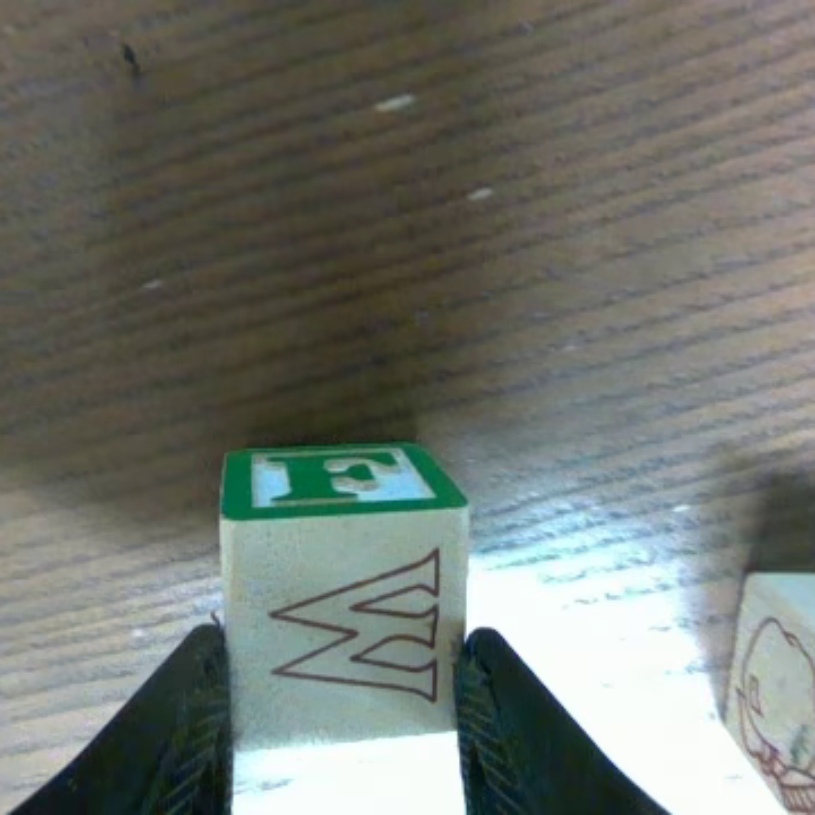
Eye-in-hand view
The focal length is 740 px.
**Question:** What width must the gripper clear to close on the squared-up cube at pixel (345, 517)?
**Answer:** 1.1 inches

